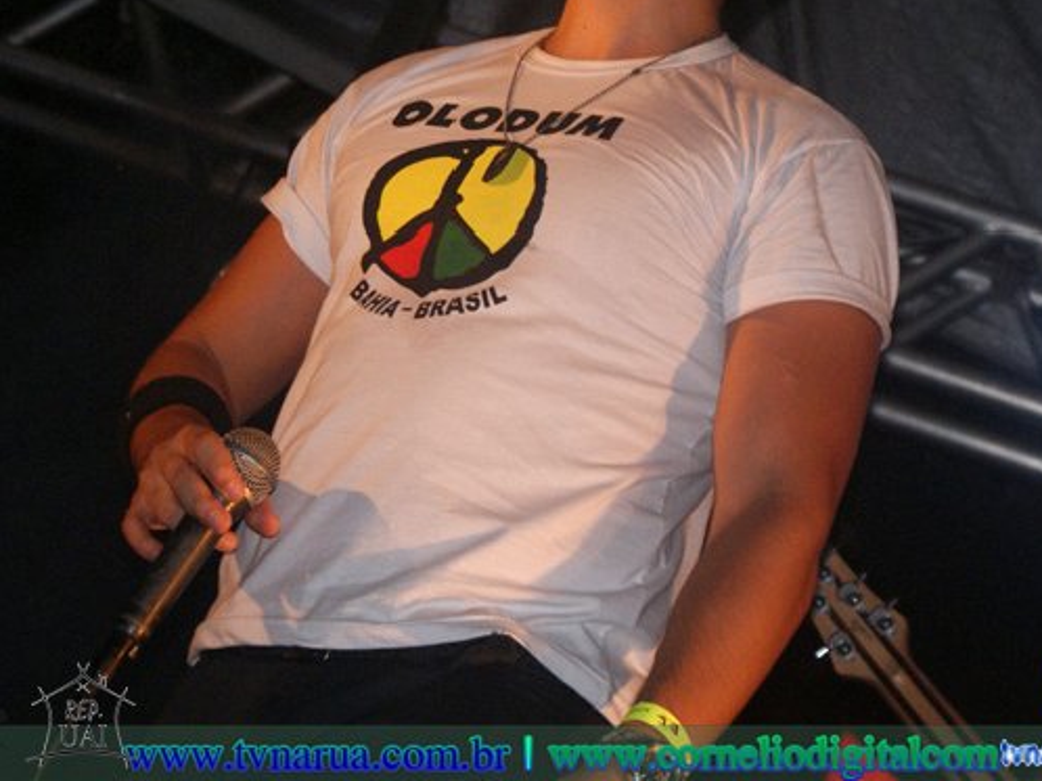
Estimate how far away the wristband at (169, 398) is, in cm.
283.0
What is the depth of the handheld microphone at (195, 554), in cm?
293.0
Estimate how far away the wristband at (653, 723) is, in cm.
284.0
